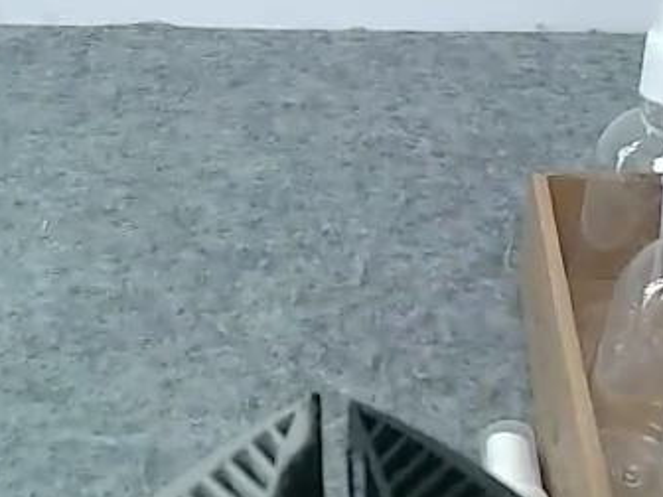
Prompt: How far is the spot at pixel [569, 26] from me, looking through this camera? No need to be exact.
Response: 53 centimeters.

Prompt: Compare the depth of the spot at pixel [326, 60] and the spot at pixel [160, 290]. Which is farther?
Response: The spot at pixel [326, 60].

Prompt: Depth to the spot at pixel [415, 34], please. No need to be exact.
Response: 53 centimeters.

